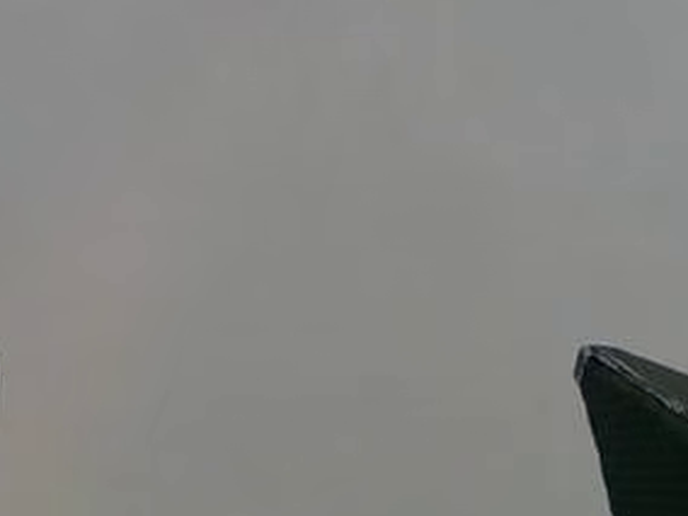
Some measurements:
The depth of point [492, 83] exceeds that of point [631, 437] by 19.2cm.
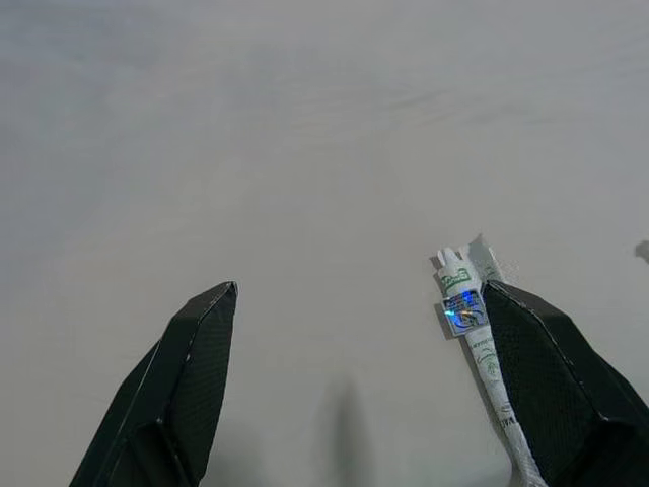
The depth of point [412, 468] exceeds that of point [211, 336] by 9.7cm.
